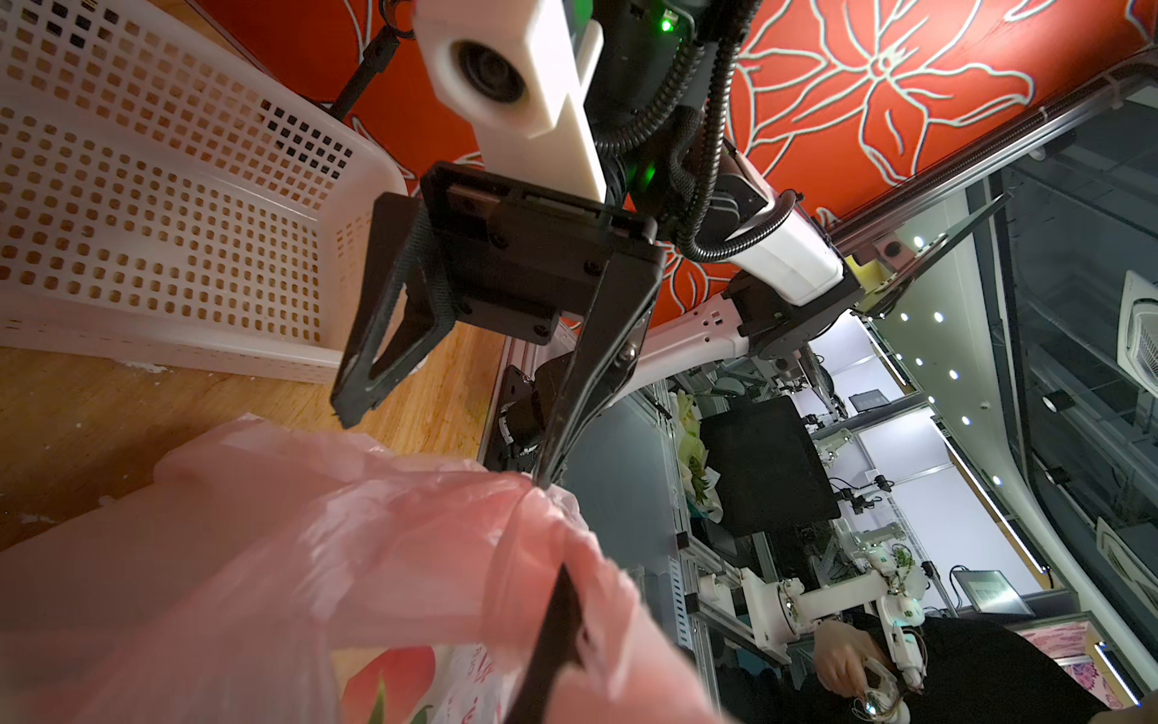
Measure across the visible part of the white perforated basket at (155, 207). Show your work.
True size ≈ 25.0 cm
Opposite edges: (171, 362), (208, 42)
Size in pixels = √((208 - 171)² + (362 - 42)²) = 322 px
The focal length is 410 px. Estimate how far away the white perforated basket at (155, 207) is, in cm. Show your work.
Depth = focal length × true size / size in pixels = 410 × 25.0 / 322 = 31.8 cm
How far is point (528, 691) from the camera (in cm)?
6.1
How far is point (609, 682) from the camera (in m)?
0.063
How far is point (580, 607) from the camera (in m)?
0.078
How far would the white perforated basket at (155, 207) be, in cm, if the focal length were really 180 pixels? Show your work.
Depth = focal length × true size / size in pixels = 180 × 25.0 / 322 = 14.0 cm
